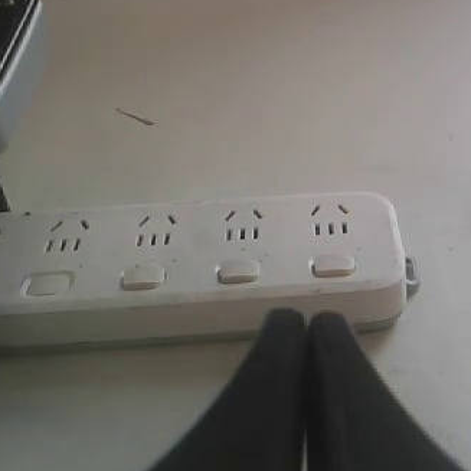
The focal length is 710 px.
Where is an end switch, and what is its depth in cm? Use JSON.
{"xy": [334, 265], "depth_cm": 28.9}
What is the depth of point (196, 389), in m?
0.280
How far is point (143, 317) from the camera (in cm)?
28.7
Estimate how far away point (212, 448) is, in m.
0.077
